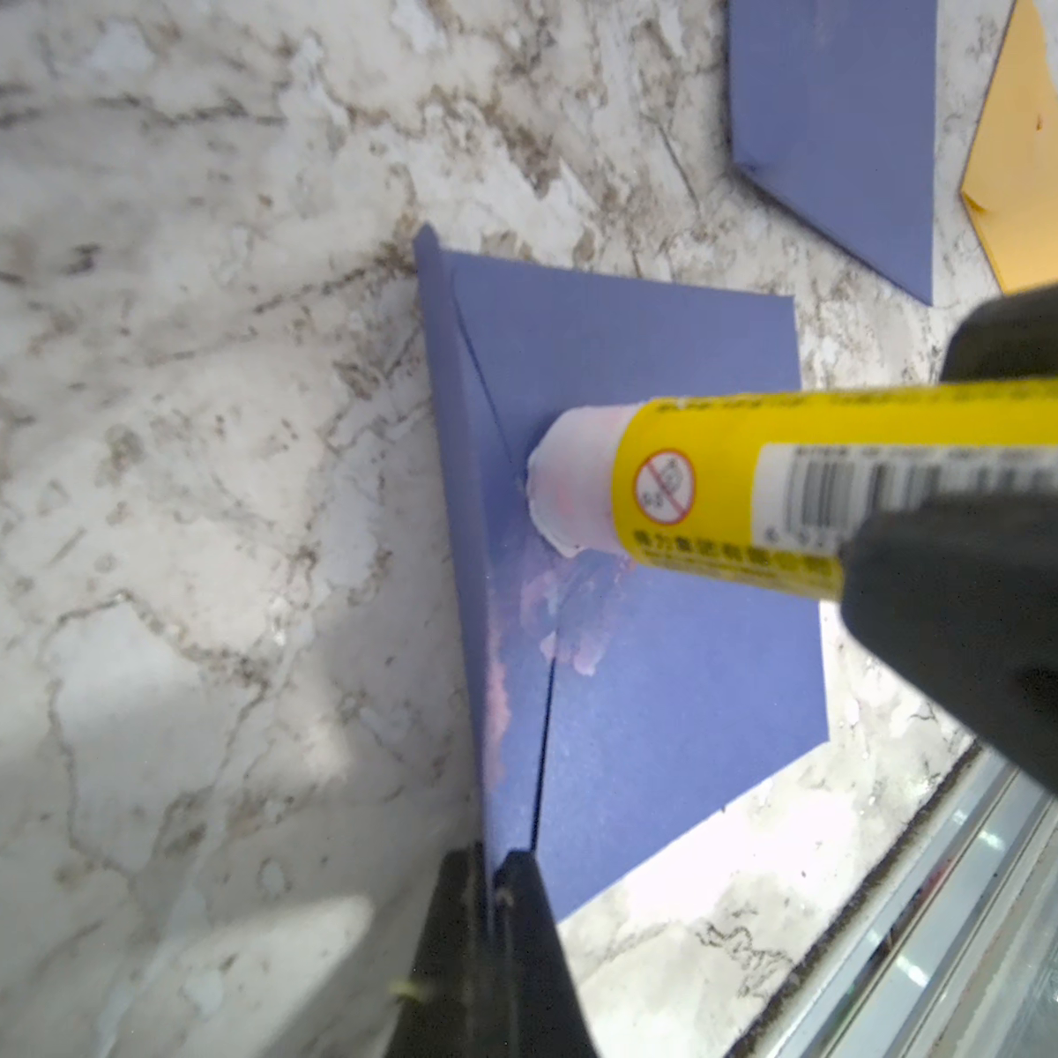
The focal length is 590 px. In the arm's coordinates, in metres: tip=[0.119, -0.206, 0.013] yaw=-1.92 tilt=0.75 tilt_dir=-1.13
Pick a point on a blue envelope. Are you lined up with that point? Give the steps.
Blue envelope: pixel (676, 642)
Where the gripper would land, going straight down: (463, 864)
Offset right in the image: about 0.048 m
Offset up in the image: about 0.031 m
Image right, in the arm's axes = (cos(yaw), sin(yaw)) = (cos(-1.92), sin(-1.92)) = (-0.342, -0.940)
Image up, in the arm's axes = (-sin(yaw), cos(yaw)) = (0.940, -0.342)
Move = offset right * image right + offset up * image up = 0.048 * (-0.342, -0.940) + 0.031 * (0.940, -0.342) = (0.013, -0.056) m
Target = tip + move = (0.119, -0.206) + (0.013, -0.056) = (0.132, -0.262) m
Length of the move = sqrt(0.013^2 + (-0.056)^2) = 0.057 m
Lined up (within 0.02 m)? 0.057 >= 0.02, so no
